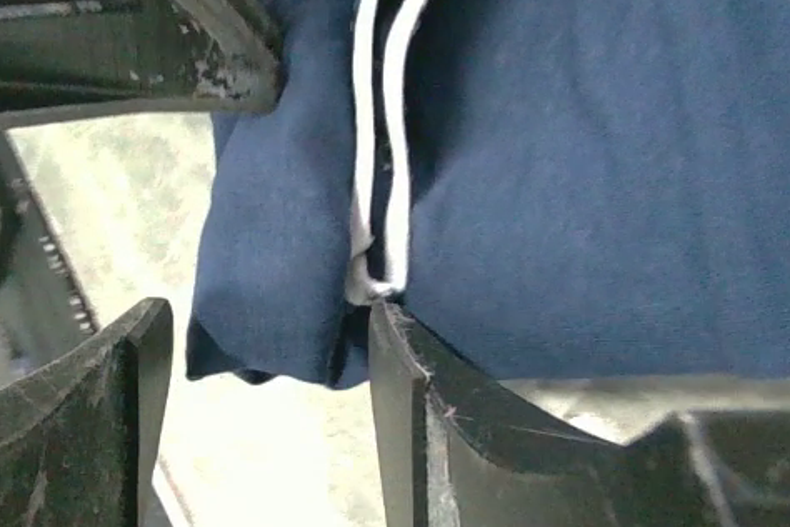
Input: L/R offset to the navy cloth @ [672, 225] from the tips?
[A] right 61 millimetres [B] left 61 millimetres
Output: A
